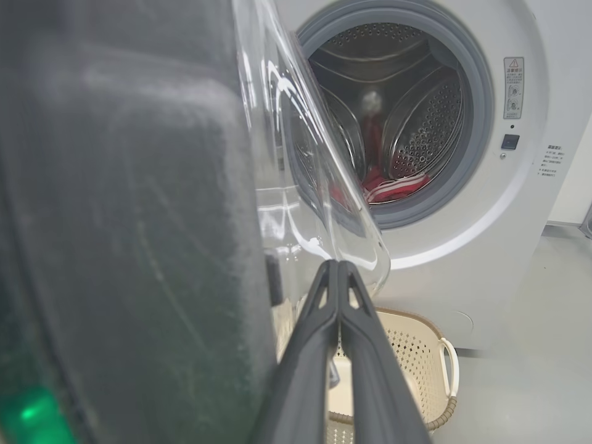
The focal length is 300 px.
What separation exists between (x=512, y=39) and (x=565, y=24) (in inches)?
2.17

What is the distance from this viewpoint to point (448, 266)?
480 mm

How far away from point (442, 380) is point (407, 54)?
0.611m

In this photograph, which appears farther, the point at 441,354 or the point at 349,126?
the point at 349,126

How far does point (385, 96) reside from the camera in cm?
67.3

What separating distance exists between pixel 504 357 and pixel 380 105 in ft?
2.053

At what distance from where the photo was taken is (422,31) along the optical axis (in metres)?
0.367

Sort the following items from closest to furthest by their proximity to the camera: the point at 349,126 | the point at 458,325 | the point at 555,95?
the point at 555,95, the point at 458,325, the point at 349,126

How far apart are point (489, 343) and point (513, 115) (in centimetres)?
44.3

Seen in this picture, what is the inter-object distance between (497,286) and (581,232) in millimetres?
830

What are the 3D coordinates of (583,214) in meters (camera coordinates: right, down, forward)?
(1.015, -0.032, 0.930)

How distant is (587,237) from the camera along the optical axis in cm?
93.0

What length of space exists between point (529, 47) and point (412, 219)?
0.872ft

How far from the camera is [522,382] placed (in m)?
0.524

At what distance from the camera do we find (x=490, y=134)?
39.3 centimetres

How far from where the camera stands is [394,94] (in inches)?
26.17

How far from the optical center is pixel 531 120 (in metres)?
0.370

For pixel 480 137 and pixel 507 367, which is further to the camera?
pixel 507 367

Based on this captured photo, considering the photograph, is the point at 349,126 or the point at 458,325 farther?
the point at 349,126

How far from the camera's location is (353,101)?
2.339 ft

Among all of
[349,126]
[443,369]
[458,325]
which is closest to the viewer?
[443,369]

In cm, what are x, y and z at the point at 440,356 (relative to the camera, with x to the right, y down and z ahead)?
(23.4, 21.9, 45.0)

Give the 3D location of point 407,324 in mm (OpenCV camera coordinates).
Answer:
(203, 187, 516)
